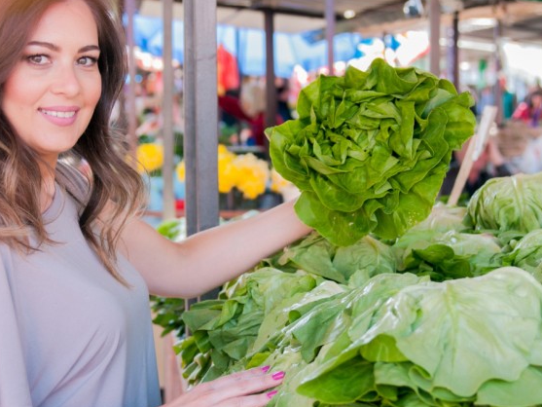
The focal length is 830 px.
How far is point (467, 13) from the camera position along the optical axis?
311 inches

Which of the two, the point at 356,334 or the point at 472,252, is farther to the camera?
the point at 472,252

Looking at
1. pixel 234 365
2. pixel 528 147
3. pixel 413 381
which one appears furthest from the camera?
pixel 528 147

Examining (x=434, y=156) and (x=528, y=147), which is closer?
(x=434, y=156)

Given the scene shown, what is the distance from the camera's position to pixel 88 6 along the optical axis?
1.83 meters

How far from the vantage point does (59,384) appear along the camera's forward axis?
163 centimetres

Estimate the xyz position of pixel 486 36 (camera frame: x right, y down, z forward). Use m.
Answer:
(3.79, -2.95, 15.03)

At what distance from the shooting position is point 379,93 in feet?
5.99

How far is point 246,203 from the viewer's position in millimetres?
5546

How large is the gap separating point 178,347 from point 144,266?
0.23m

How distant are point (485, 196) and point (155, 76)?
10.7m

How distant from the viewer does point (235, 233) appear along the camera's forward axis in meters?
2.12

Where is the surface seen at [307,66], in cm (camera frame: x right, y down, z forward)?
(56, -209, 1280)

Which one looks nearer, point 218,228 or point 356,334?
point 356,334

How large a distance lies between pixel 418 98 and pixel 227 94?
977 cm

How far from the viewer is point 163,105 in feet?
15.9

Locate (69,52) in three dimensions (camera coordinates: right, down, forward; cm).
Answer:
(-43, -32, 174)

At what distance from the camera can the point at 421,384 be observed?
3.51 feet

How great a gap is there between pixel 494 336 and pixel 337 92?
90cm

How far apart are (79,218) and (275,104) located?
712 centimetres

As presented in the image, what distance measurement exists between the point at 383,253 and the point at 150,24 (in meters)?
8.84

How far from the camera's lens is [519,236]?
2168mm

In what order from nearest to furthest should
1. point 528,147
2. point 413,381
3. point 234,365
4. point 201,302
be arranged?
1. point 413,381
2. point 234,365
3. point 201,302
4. point 528,147
